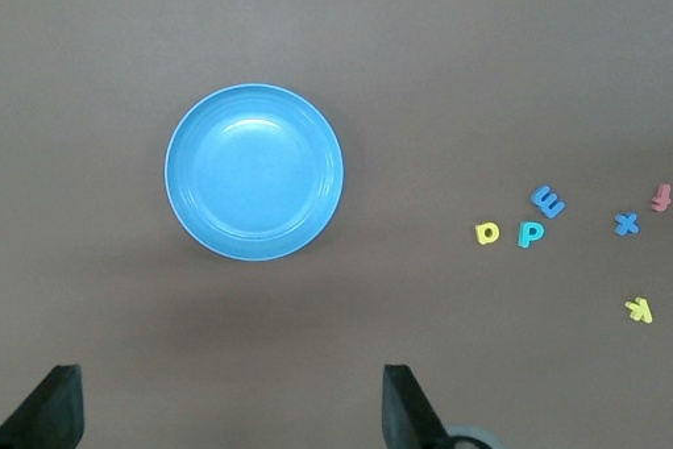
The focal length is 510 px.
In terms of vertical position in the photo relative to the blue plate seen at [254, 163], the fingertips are further down.
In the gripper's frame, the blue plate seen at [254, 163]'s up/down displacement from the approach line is 4.8 cm up.
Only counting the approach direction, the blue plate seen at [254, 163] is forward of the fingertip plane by 42.1 cm.
